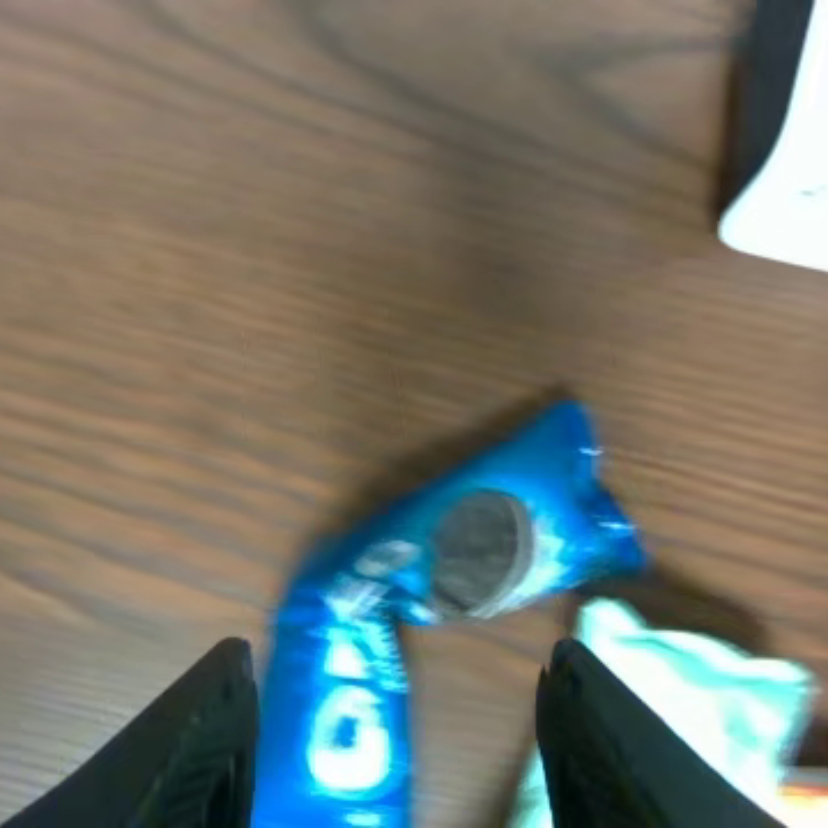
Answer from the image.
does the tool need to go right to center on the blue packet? yes
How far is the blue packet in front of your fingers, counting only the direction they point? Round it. ~12 centimetres
